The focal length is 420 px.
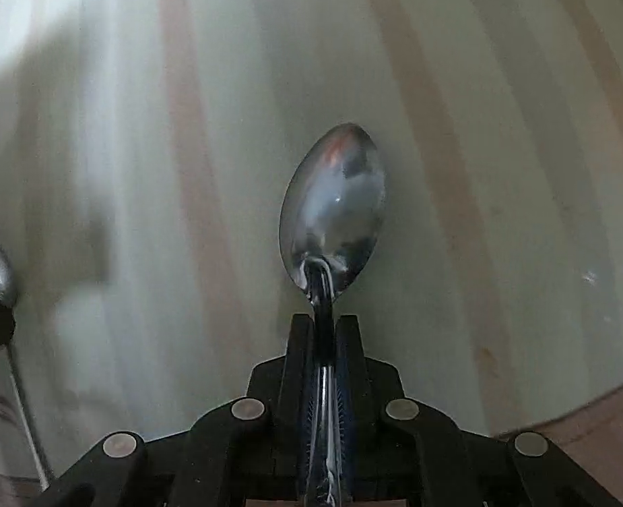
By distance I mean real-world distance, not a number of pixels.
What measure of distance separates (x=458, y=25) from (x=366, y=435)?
0.136 m

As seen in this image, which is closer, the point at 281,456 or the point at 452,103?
the point at 281,456

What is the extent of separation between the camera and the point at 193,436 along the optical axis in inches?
2.81

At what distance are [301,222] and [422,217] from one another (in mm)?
41

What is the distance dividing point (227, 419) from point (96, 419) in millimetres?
109

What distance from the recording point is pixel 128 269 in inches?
5.79

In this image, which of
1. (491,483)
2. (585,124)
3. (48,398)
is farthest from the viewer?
(48,398)

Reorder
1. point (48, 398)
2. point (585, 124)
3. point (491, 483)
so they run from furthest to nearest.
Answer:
1. point (48, 398)
2. point (585, 124)
3. point (491, 483)

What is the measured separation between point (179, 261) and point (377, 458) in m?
0.099

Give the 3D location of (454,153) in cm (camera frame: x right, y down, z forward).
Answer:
(4.7, -3.2, 13.0)

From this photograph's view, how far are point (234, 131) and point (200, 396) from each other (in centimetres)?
9.5

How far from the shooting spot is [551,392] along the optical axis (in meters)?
0.124

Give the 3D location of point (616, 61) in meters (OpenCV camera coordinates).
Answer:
(0.118, -0.072, 0.118)

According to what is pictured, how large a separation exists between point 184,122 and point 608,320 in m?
0.170

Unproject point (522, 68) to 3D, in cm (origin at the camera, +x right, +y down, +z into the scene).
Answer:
(7.5, -6.5, 12.5)

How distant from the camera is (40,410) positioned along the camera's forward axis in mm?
154

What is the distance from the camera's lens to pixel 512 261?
0.126m

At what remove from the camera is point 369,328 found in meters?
0.133

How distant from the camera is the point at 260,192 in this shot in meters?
0.140

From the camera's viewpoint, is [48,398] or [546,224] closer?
[546,224]

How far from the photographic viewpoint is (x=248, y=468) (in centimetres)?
7.1

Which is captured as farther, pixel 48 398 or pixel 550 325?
pixel 48 398

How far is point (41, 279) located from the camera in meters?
0.154
